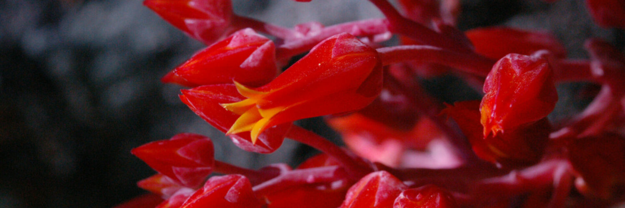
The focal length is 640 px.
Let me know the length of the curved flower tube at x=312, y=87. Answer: ~1.5 cm
